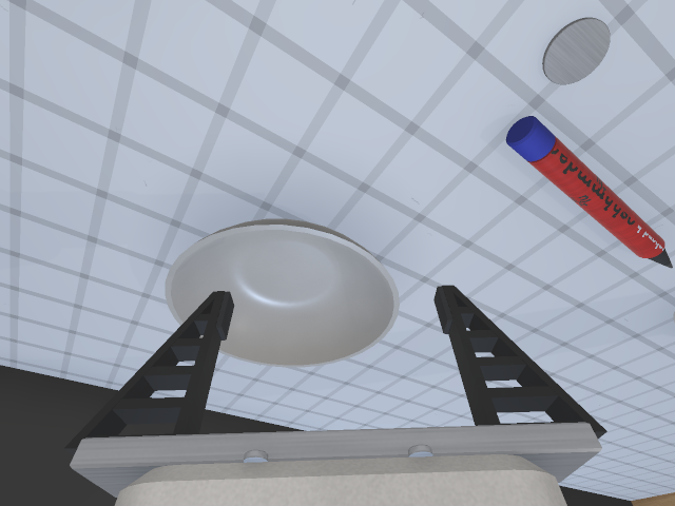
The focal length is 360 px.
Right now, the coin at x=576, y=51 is 13.1 cm from the gripper tips.
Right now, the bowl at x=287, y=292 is 11.8 cm from the gripper tips.
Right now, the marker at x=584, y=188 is 13.1 cm from the gripper tips.
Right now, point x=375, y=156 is 8.0 cm from the gripper tips.
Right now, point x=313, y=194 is 7.9 cm from the gripper tips.
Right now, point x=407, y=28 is 10.2 cm from the gripper tips.
